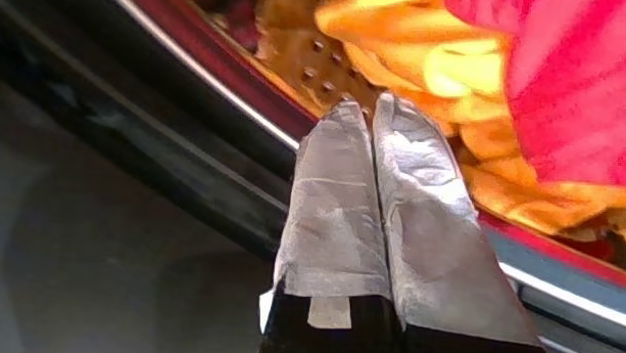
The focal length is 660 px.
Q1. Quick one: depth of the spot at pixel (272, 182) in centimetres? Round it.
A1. 19

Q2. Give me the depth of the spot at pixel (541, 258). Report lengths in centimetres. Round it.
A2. 22

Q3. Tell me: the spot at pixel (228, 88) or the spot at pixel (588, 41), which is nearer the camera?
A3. spot at pixel (228, 88)

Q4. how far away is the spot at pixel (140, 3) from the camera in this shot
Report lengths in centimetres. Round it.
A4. 16

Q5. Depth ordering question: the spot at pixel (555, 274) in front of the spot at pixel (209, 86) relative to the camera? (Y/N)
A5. N

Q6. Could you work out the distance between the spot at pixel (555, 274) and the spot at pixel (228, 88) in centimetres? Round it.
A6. 13

